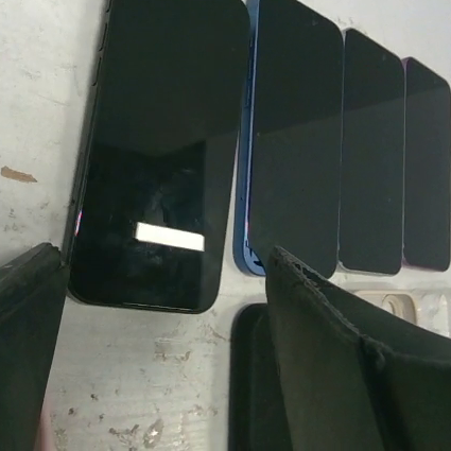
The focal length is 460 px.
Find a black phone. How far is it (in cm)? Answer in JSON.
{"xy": [373, 66], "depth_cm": 28.8}
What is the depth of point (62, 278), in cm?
14.7
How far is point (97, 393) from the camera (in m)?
0.167
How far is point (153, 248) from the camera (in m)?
0.181
